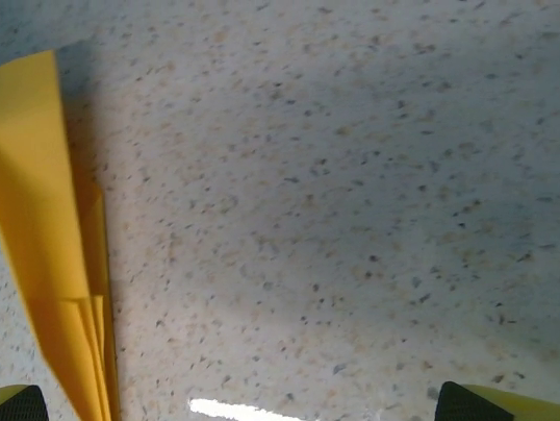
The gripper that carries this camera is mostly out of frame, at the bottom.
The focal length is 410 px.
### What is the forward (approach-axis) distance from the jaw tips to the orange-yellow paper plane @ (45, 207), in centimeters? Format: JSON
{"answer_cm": 9.9}

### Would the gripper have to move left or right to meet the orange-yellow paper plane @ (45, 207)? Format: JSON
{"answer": "left"}

